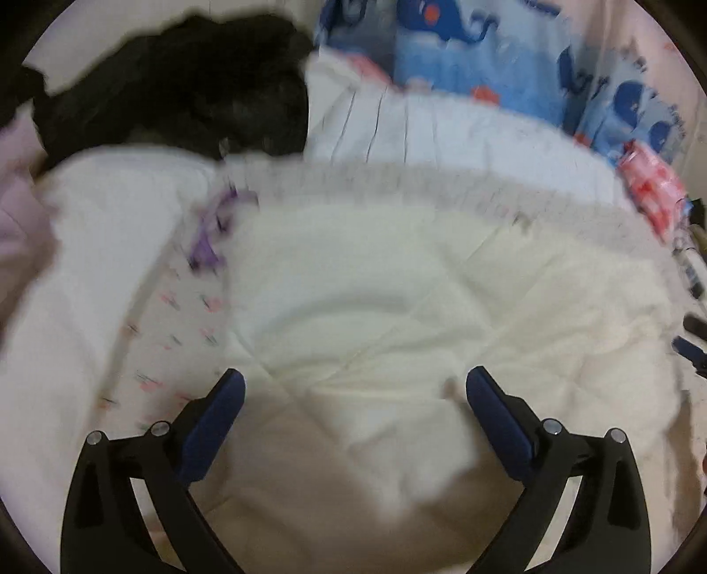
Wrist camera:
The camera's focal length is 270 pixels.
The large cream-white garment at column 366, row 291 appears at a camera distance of 19.5 cm.
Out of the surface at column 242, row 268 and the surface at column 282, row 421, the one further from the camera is the surface at column 242, row 268.
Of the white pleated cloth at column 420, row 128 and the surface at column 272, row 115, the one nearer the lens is the surface at column 272, row 115.
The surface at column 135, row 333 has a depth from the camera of 15.0 cm.
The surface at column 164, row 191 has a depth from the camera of 21.3 cm.
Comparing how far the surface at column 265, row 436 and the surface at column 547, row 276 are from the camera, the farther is the surface at column 547, row 276.
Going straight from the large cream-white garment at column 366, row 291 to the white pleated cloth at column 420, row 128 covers 41.4 cm.
